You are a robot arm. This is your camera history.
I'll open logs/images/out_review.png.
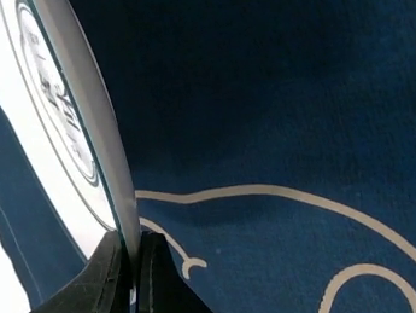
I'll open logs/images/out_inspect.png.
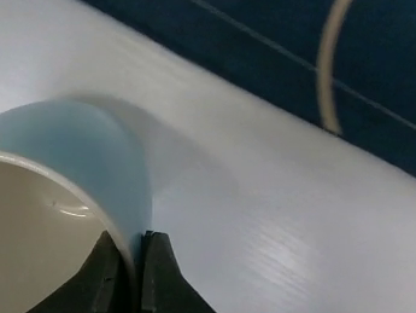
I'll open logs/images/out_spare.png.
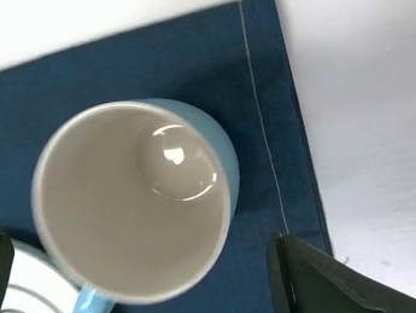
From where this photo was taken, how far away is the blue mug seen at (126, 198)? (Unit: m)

0.251 meters

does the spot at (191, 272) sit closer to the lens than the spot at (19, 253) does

Yes

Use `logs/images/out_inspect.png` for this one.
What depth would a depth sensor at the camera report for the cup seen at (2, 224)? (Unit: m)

0.180 meters

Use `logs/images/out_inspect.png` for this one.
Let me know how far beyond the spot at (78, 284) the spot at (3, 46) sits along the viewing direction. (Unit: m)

0.113 meters

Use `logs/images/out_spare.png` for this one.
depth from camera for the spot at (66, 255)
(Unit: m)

0.195 meters

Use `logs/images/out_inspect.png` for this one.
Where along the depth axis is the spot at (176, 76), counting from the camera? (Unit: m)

0.208 meters

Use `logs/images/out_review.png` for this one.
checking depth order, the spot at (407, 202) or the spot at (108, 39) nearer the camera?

The spot at (407, 202)

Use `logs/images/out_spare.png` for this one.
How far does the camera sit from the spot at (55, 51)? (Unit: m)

0.285 meters

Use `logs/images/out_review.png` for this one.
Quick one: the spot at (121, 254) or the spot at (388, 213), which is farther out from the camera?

The spot at (388, 213)

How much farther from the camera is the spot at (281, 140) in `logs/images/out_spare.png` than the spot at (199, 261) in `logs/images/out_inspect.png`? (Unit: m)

0.037 meters

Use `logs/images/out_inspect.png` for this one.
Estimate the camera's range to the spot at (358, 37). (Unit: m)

0.197 meters

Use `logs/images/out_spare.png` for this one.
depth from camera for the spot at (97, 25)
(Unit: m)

0.279 meters

